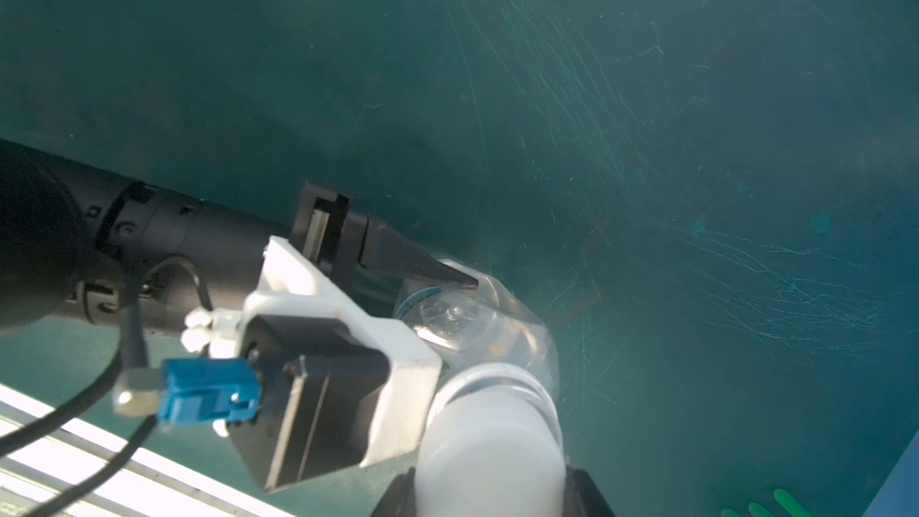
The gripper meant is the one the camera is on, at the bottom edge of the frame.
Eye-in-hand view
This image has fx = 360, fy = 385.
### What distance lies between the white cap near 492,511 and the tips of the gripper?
0.009 metres

